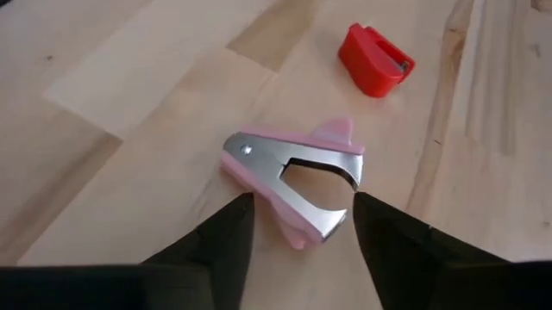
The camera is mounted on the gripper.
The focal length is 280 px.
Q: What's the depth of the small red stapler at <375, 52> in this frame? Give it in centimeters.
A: Estimated at 14.1 cm.
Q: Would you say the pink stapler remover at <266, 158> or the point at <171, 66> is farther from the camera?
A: The point at <171, 66> is farther.
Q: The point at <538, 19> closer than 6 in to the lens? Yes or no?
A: no
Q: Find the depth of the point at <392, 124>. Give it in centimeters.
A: Approximately 14.4 cm.
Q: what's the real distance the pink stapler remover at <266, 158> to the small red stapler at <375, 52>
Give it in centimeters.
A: Approximately 8.2 cm.
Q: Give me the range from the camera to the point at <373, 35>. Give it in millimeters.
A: The point at <373, 35> sits about 147 mm away.
